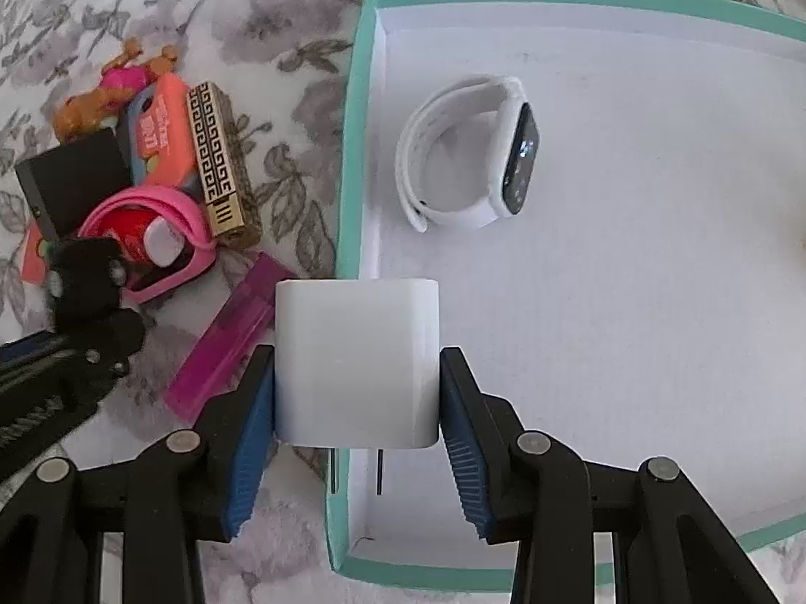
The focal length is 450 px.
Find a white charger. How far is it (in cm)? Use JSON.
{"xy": [354, 345], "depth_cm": 10.5}
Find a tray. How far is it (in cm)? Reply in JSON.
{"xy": [650, 309], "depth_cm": 14.5}
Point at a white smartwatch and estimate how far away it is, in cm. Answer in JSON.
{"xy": [476, 95], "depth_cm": 15.8}
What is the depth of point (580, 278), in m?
0.156
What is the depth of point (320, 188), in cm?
19.5
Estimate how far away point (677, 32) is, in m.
0.163
